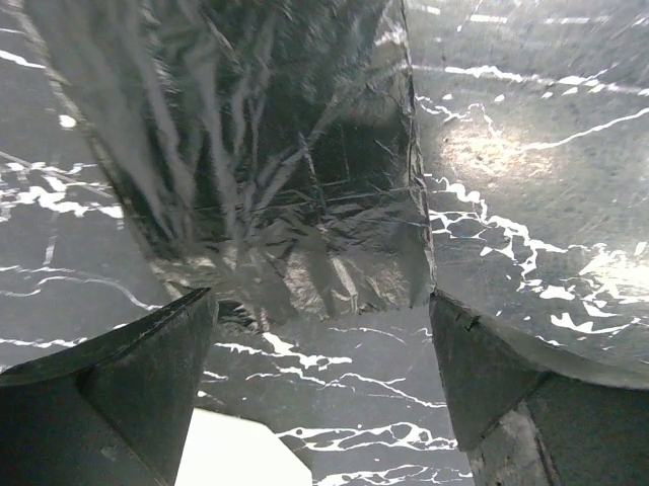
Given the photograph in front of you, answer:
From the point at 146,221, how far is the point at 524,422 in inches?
5.89

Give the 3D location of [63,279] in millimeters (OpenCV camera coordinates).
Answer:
(-123, 16, 183)

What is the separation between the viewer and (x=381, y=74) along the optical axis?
128 mm

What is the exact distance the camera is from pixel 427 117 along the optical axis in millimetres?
135

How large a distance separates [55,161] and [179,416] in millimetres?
111

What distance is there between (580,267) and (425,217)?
73 mm

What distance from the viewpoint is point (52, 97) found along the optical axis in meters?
0.137

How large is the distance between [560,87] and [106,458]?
159mm

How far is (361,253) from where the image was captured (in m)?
0.167

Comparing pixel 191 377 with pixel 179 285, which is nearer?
pixel 191 377

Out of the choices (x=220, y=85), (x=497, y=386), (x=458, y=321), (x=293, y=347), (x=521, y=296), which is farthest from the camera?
(x=293, y=347)

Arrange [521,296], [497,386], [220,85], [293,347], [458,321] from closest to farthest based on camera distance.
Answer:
[497,386], [458,321], [220,85], [521,296], [293,347]

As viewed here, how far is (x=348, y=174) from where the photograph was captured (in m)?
0.148

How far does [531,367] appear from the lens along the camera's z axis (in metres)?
0.075

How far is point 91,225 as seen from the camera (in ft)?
0.543

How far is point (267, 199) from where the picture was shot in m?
0.156

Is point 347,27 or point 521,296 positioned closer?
point 347,27

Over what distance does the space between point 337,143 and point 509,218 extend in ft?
0.244

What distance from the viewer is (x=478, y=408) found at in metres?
0.097

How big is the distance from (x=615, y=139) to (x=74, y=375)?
0.170 meters

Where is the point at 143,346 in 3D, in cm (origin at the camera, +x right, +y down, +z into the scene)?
(-4.1, 2.2, 8.8)

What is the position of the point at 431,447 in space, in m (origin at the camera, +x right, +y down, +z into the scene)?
(0.066, 0.125, 0.245)

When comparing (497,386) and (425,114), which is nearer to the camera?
(497,386)
